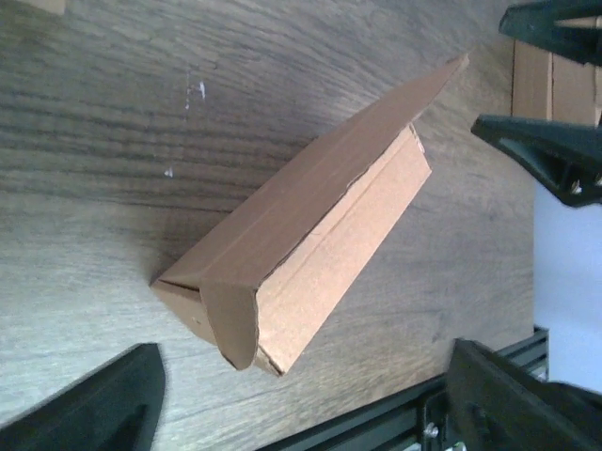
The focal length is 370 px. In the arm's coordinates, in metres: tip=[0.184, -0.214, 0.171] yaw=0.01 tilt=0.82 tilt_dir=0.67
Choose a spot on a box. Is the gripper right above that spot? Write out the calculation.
Box: pixel (256, 288)
Spot straight below the gripper: (237, 335)
Gap right in the image ≈ 0.000 m
Gap up in the image ≈ 0.017 m
Image right, in the arm's axes = (cos(yaw), sin(yaw)) = (cos(0.01), sin(0.01)) = (1.000, 0.010)
Image up, in the arm's axes = (-sin(yaw), cos(yaw)) = (-0.010, 1.000)
Move = gap right · image right + gap up · image up = 0.000 · (1.000, 0.010) + 0.017 · (-0.010, 1.000) = (0.000, 0.017) m
Target = tip + move = (0.184, -0.214) + (0.000, 0.017) = (0.184, -0.197) m
Length of the move = √(0.000² + 0.017²) = 0.017 m
Lined up (within 0.02 m)? 0.017 < 0.02, so yes
